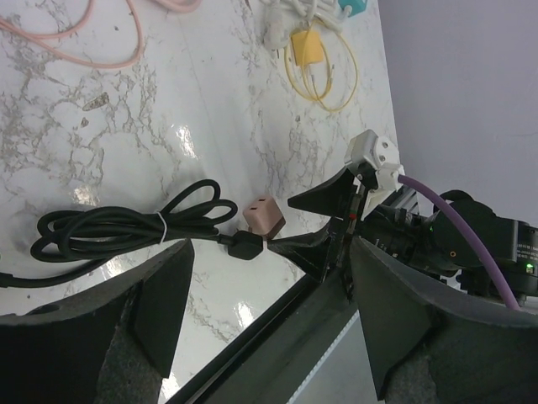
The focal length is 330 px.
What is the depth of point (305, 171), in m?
0.505
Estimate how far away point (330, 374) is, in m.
0.568
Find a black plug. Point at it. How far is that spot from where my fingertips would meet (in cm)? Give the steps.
Where the fingertips would meet: at (270, 244), depth ≈ 14.9 cm
Black plug: at (245, 244), depth ≈ 37.2 cm
Forward = object depth - fingertip depth = 37.2 - 14.9 = 22.3 cm
Right of the fingertips ≈ -3.0 cm
Down from the fingertips ≈ 2.8 cm
Straight-line distance = sqrt(forward^2 + right^2 + down^2) = sqrt(22.3^2 + (-3.0)^2 + 2.8^2) = 22.7 cm
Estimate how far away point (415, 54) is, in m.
0.732
